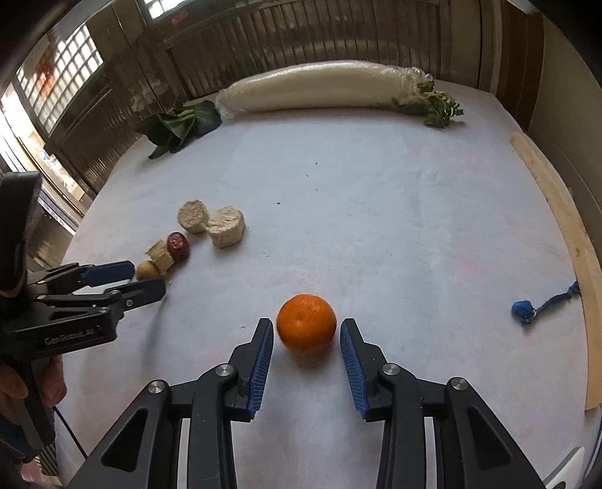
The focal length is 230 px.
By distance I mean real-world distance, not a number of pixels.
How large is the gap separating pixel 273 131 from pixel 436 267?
24.5cm

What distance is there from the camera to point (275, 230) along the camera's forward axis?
6.89 inches

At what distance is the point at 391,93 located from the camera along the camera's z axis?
0.689 ft

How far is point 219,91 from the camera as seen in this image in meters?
0.427

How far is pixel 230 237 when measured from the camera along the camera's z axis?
170 millimetres

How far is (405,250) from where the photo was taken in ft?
0.473

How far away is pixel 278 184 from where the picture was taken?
0.201 meters

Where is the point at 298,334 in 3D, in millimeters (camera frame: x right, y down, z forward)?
(-2, 33, 109)

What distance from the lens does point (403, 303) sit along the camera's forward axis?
5.05 inches

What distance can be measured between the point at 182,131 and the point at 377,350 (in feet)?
1.323

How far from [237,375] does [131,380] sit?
5.64 inches

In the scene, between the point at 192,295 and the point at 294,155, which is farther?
the point at 294,155

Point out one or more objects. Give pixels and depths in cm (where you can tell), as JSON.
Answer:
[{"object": "wooden strip", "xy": [575, 235]}, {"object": "orange", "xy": [307, 329], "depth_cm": 10.9}]

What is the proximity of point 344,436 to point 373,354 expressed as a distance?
0.057 m

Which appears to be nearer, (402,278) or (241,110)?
(402,278)

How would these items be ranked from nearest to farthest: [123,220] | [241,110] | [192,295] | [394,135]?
[192,295], [394,135], [123,220], [241,110]

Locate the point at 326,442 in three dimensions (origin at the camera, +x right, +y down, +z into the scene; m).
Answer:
(0.013, 0.095, 0.099)

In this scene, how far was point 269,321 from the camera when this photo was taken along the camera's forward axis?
0.115 metres
